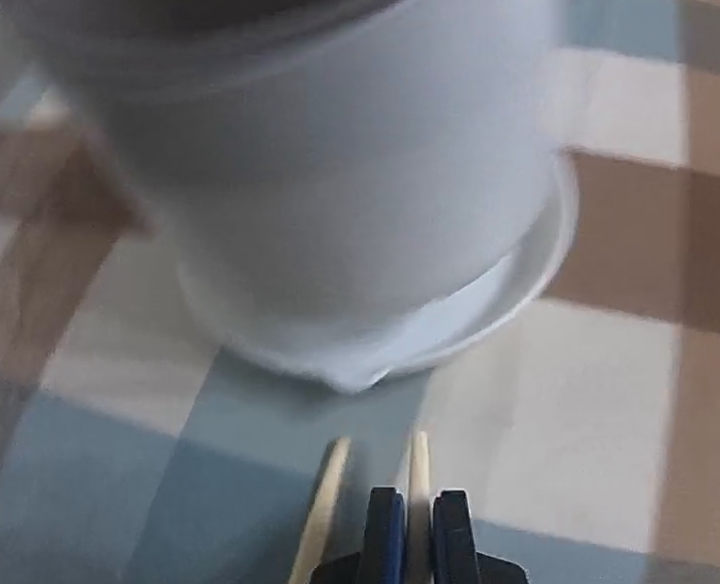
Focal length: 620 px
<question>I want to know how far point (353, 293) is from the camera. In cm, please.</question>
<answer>12.6 cm</answer>
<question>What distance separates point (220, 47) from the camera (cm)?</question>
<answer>7.8 cm</answer>
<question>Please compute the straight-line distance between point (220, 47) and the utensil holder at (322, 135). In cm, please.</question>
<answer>2.1 cm</answer>
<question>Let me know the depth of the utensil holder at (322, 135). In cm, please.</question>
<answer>9.1 cm</answer>
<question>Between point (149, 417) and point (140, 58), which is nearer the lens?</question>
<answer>point (140, 58)</answer>
